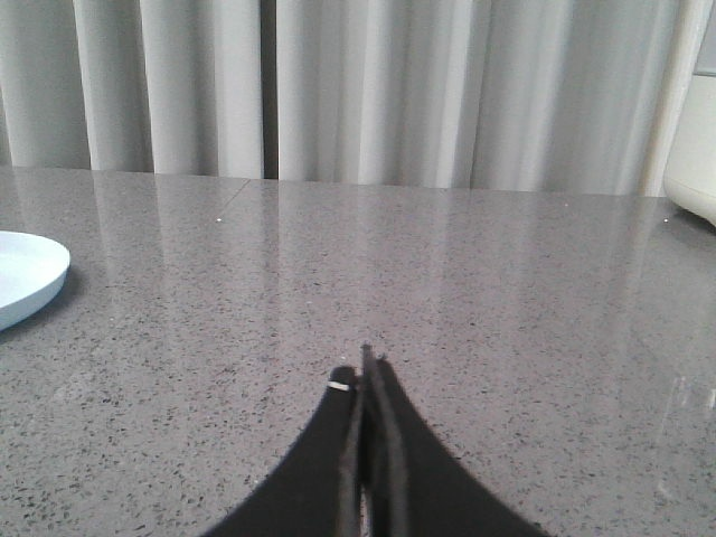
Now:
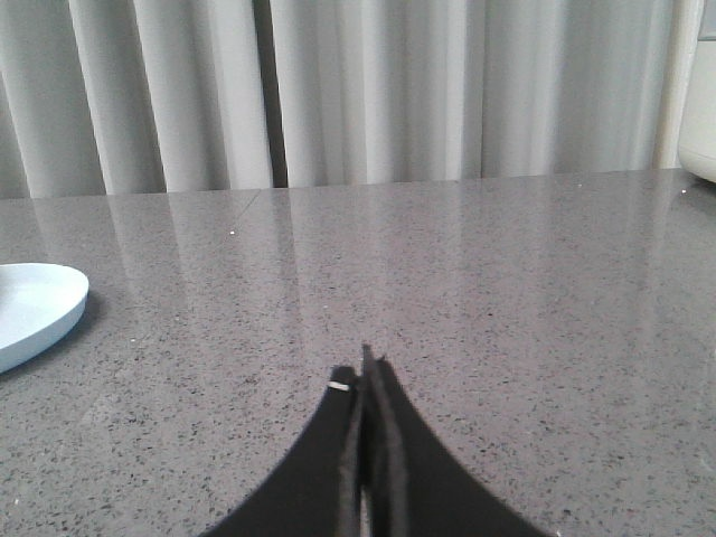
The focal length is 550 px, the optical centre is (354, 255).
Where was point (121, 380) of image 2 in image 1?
[97, 359]
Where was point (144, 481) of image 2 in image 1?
[116, 463]
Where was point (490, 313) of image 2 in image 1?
[472, 323]
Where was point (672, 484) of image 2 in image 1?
[640, 505]
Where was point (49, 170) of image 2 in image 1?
[35, 139]
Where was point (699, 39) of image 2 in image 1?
[694, 73]
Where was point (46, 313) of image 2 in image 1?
[23, 284]
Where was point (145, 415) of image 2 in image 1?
[120, 396]
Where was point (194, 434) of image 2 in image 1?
[169, 419]
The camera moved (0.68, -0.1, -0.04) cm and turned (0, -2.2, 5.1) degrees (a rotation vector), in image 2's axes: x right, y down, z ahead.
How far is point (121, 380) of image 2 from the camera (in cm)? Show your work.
In image 1: (97, 359)
Lens distortion: small
With the camera's turn undone = (97, 359) rotated by (0, 2.2, -5.1) degrees = (132, 378)
Shift in x = 132 − 121 = 11 px
Pixels from centre = 132 − 354 = -222 px
Depth = (focal length × move right − pixels from centre × move ahead) ÷ shift = (550 × 0.68 − (-222) × (-0.04)) ÷ 11 = (374 − 8.88) ÷ 11 = 365.12 ÷ 11 = 33.2 cm
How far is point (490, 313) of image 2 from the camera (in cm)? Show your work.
In image 1: (472, 323)
Lens distortion: small
With the camera's turn undone = (472, 323) rotated by (0, 2.2, -5.1) degrees = (500, 312)
Shift in x = 500 − 490 = 10 px
Pixels from centre = 500 − 354 = 146 px
Depth = (focal length × move right − pixels from centre × move ahead) ÷ shift = (550 × 0.68 − 146 × (-0.04)) ÷ 10 = (374 − (-5.84)) ÷ 10 = 379.84 ÷ 10 = 38.0 cm
